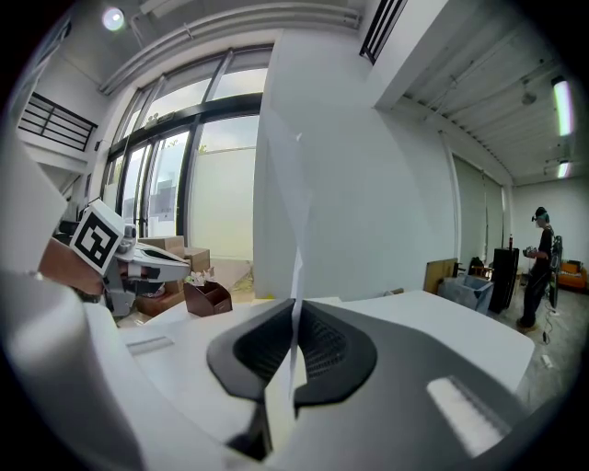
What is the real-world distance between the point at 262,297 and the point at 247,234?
2.248 ft

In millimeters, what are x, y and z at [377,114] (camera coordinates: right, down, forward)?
(852, -1250, 1080)

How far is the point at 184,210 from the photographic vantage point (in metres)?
1.322

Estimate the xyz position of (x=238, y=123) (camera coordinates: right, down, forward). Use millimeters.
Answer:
(-733, -1368, 1406)

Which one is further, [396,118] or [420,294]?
[396,118]

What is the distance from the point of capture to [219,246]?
56.38 inches

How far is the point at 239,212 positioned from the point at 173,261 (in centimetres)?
133.2

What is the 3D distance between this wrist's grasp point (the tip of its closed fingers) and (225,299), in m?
0.508

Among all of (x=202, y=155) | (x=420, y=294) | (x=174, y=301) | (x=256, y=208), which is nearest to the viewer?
(x=420, y=294)

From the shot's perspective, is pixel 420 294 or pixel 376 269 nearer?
pixel 420 294

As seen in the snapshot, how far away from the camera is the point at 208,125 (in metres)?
1.399

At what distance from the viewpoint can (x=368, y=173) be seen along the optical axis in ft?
3.571

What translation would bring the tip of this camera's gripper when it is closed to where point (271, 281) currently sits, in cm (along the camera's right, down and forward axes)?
(-20.4, 33.9, 96.6)

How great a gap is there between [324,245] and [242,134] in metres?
1.584

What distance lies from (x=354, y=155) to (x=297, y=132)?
0.539 m

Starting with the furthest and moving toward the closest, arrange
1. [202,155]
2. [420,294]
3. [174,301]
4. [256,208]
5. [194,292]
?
1. [202,155]
2. [256,208]
3. [174,301]
4. [420,294]
5. [194,292]

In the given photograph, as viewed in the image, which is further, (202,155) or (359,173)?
(202,155)

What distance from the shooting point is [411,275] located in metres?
1.118

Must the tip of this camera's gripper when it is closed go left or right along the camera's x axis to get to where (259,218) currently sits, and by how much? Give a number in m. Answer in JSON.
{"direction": "left", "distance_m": 0.281}

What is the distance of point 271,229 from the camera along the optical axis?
3.506 feet

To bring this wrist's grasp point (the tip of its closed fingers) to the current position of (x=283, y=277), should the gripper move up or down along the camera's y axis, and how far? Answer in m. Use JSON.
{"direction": "down", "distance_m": 0.308}

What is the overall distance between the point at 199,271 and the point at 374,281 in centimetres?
149.2

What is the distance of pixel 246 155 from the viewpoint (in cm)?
141.5

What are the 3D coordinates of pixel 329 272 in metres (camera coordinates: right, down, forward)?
(0.258, 0.328, 1.090)

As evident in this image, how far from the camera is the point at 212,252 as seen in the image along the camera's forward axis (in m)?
1.432

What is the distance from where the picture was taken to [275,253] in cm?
107.3

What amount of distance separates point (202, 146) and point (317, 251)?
187.5cm
